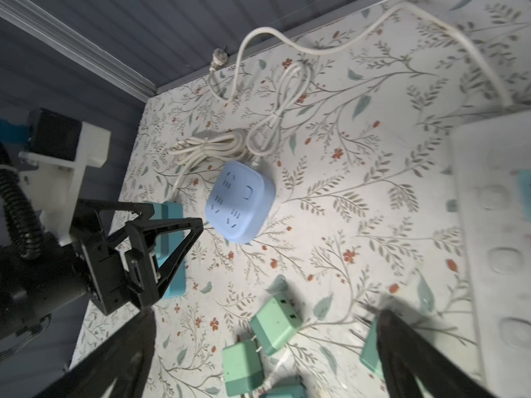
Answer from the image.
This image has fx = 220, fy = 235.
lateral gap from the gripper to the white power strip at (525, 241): 17 cm right
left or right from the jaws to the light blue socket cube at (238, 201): left
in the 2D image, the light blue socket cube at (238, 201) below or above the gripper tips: above
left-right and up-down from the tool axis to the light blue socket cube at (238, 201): 4 cm left / 6 cm down
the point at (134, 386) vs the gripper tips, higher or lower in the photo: lower
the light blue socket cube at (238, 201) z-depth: 31 cm
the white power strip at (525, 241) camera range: 15 cm
